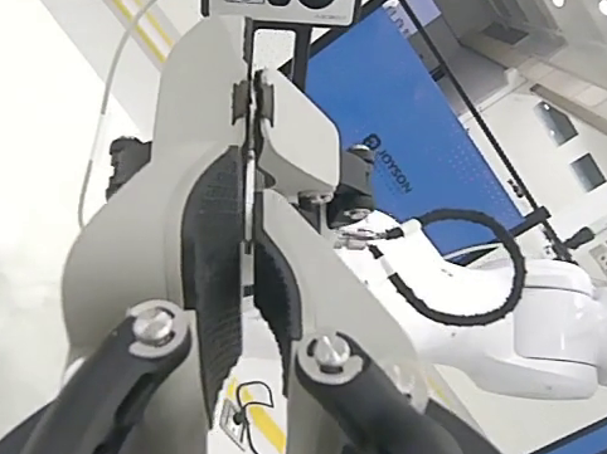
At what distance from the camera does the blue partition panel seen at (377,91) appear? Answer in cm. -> It's about 302.8 cm away.
